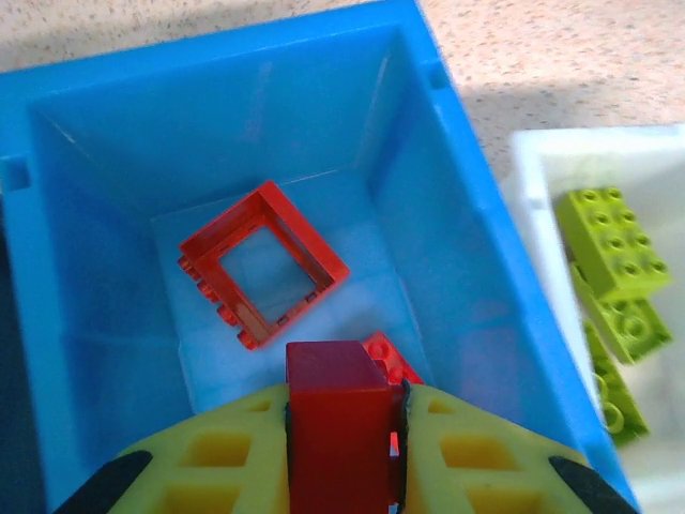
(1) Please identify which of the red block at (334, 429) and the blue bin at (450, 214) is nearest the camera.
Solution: The red block.
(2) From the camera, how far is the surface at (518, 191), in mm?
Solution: 182 millimeters.
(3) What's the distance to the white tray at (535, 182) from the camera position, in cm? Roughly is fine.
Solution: 18 centimeters.
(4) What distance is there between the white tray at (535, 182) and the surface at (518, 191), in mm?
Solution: 8 millimeters.
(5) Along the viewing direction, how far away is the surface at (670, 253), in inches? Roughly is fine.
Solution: 9 inches.
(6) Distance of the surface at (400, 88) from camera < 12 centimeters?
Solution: No.
